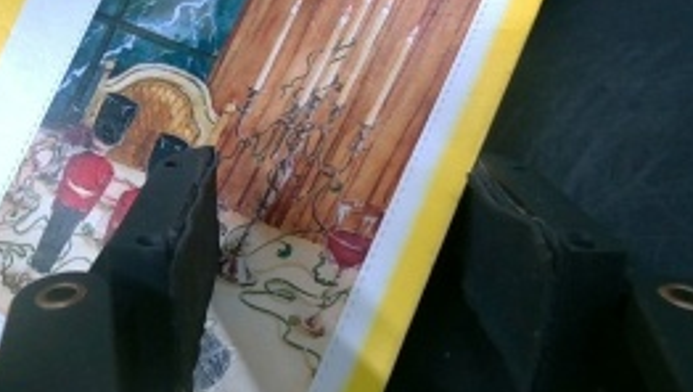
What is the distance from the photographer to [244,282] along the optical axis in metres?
0.097

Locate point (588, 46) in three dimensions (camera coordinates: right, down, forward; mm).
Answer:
(50, -31, 123)

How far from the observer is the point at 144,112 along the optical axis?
0.112m

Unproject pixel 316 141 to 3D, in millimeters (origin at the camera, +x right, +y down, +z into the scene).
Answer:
(-5, -9, 98)

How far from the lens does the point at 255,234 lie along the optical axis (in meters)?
0.097

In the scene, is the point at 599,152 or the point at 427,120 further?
the point at 599,152

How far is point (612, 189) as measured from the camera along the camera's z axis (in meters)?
0.112

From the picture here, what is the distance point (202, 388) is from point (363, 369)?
0.089 ft

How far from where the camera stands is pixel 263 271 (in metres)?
0.097

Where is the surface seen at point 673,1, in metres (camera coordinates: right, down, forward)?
(0.067, -0.040, 0.122)

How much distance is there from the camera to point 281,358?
94 mm

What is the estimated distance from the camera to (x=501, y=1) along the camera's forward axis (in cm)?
9.7

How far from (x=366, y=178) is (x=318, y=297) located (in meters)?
0.021

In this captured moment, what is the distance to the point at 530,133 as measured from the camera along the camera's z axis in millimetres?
120

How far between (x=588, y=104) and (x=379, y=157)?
51 mm

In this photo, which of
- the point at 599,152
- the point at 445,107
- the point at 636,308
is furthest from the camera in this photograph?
the point at 599,152

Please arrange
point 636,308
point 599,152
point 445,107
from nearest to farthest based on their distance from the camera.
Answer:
1. point 636,308
2. point 445,107
3. point 599,152

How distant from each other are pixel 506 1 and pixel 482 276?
4.6cm

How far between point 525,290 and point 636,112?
2.37 inches

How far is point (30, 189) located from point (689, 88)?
134mm

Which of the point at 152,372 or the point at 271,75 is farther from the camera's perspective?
the point at 271,75

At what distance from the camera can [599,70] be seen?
12.1 cm

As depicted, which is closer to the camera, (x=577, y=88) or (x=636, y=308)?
(x=636, y=308)
